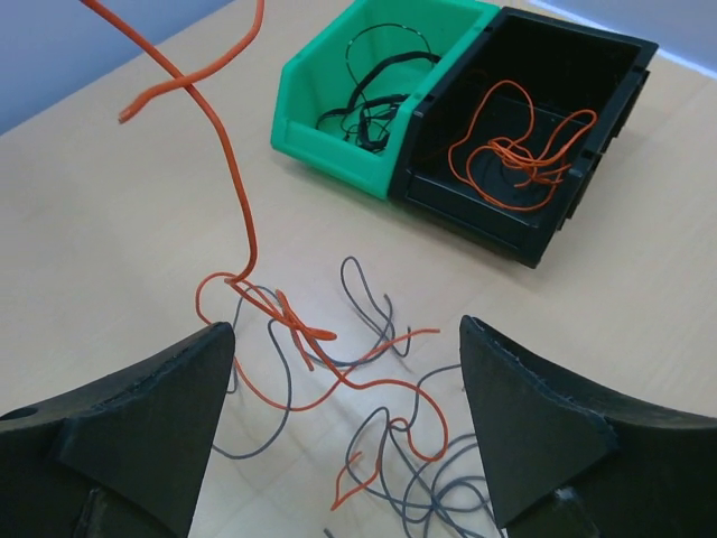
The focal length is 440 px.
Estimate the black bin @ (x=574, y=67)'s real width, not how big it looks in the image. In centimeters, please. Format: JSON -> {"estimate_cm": 12.4}
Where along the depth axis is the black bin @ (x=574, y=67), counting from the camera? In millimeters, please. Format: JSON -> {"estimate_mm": 349}
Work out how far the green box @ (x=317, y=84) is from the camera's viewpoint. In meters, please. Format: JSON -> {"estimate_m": 0.378}
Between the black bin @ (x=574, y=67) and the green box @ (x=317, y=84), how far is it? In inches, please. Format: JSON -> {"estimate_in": 8.2}
